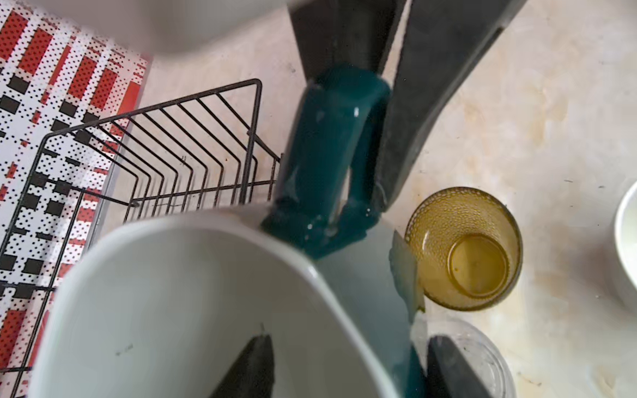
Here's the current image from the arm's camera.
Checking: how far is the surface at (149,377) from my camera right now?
Close to 10.9 centimeters.

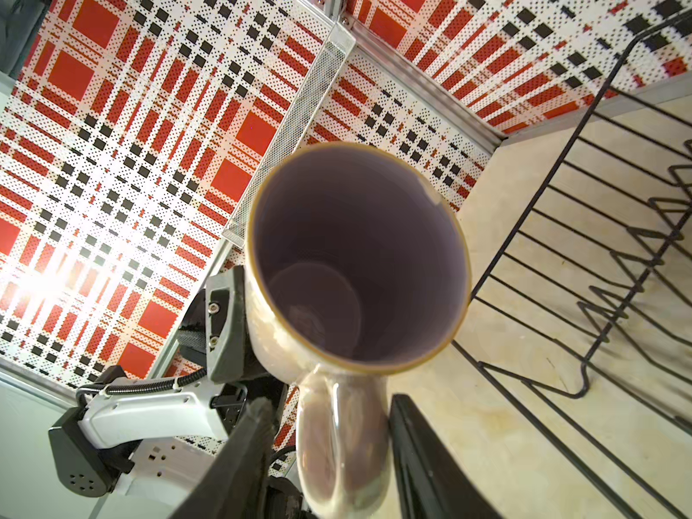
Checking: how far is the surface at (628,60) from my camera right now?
Close to 42.1 centimeters.

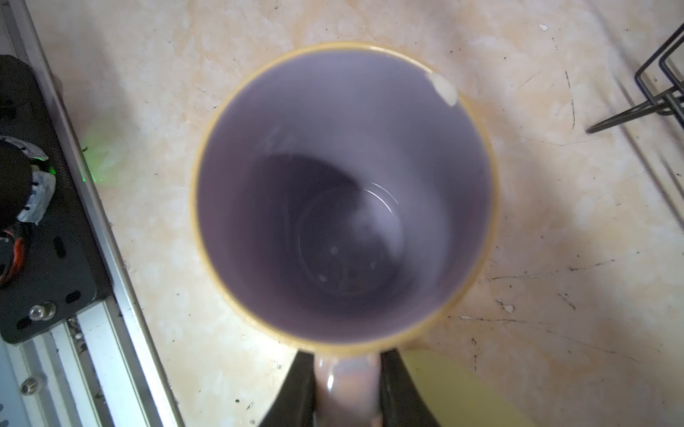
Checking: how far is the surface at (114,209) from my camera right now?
Close to 18.7 centimeters.

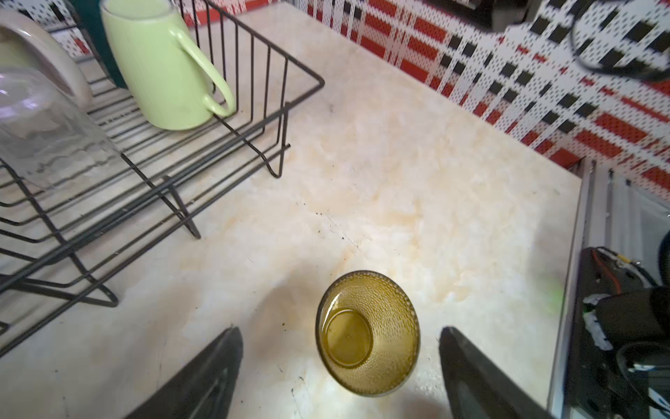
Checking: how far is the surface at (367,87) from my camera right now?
Close to 43.7 centimeters.

